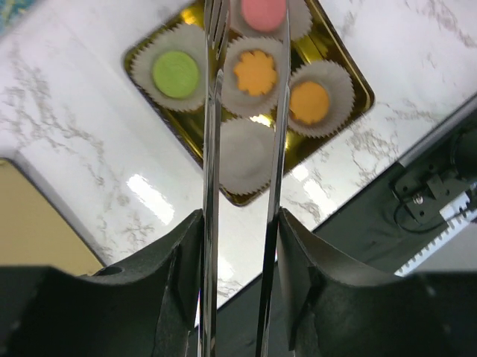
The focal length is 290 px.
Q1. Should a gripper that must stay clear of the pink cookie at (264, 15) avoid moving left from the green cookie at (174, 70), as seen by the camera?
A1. no

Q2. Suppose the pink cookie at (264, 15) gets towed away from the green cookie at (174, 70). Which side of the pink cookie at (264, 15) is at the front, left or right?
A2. right

